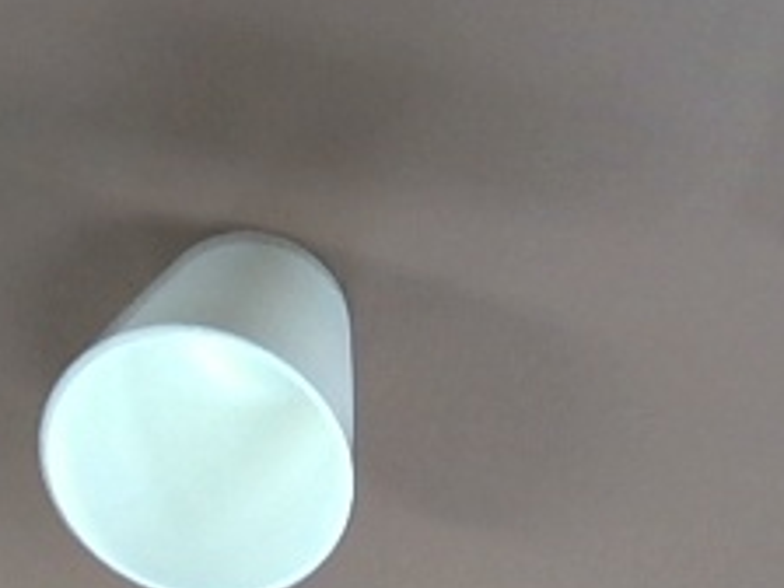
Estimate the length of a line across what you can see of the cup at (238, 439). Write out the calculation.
Physical size ≈ 7.7 cm
Edge pixels: (118, 319), (338, 539)
Size in pixels = √((338 - 118)² + (539 - 319)²) = 311 px
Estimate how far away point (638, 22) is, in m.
0.356
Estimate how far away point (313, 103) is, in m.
0.376
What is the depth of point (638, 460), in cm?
40.1
